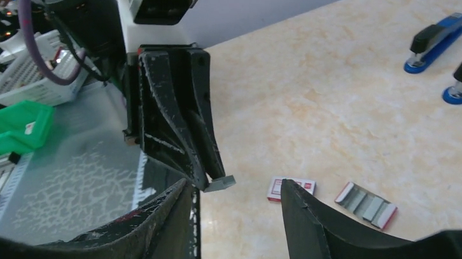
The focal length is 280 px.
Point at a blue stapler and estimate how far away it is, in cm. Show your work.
Position in the image: (438, 35)
Opposite edges: (404, 68), (460, 13)
Apparent size = sqrt((460 - 404)^2 + (68 - 13)^2) = 78 px
True size: about 14.1 cm
Distance = focal length * true size / apparent size = 280 * 14.1 / 78 = 50.6 cm
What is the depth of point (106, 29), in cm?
26.6
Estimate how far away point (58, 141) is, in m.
0.724
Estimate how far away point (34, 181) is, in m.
0.647
